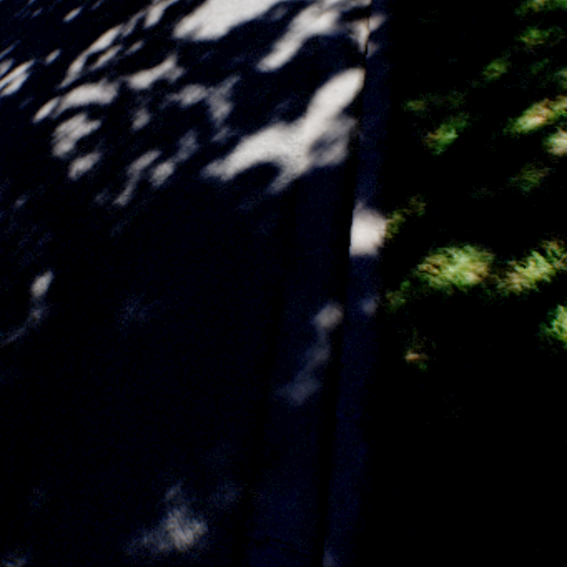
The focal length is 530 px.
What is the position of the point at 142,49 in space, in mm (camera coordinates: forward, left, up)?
(4089, 1173, 1959)

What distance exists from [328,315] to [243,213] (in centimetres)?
81

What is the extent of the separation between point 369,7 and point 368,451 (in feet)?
9.22

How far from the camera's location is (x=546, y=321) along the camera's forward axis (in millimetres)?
2250

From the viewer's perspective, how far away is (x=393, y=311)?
2.43 metres

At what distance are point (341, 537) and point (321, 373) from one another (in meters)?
0.65

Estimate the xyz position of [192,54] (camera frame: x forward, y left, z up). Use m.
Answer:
(3.85, 0.70, 1.78)

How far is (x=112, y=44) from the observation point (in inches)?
168

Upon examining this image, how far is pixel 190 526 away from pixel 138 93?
2.95 m

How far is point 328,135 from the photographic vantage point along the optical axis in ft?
10.2

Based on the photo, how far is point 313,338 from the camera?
261cm

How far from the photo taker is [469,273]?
2411 mm

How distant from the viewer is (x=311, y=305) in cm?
269

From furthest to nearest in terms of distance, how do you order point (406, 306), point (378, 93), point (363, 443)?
point (378, 93)
point (406, 306)
point (363, 443)

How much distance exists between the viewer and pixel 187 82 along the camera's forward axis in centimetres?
372

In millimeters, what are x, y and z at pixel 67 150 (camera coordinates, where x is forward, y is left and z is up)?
(3788, 1659, 1022)

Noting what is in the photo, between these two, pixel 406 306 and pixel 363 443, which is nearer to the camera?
pixel 363 443

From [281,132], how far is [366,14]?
107 centimetres

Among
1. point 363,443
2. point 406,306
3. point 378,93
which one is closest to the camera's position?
point 363,443

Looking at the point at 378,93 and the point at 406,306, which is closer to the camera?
the point at 406,306

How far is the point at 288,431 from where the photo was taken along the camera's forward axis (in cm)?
246

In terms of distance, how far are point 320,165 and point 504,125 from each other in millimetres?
930
